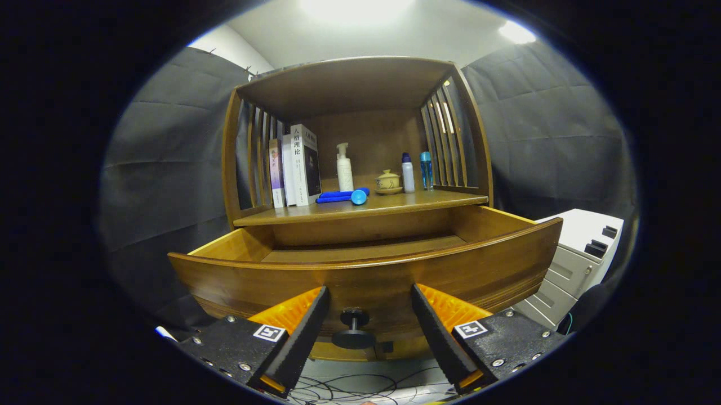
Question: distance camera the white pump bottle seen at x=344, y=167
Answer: Approx. 54.2 centimetres.

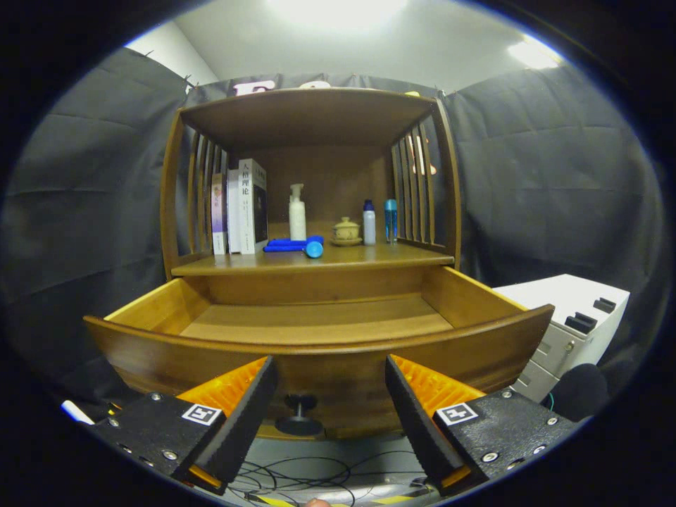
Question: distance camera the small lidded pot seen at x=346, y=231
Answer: Approx. 59.9 centimetres.

